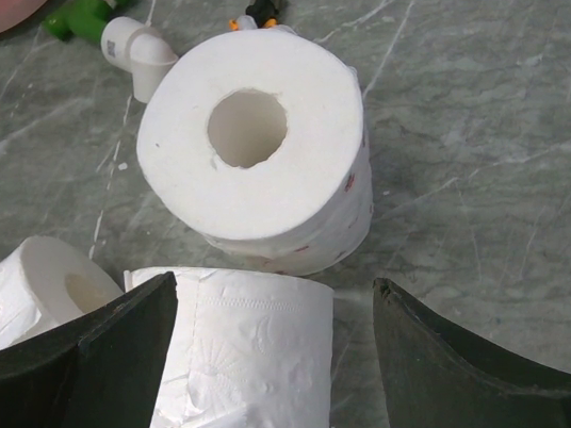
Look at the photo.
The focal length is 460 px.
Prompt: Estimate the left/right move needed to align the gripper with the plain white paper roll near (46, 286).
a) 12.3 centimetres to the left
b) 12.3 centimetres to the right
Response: a

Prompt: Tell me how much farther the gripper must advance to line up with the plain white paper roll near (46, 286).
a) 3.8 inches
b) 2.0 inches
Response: b

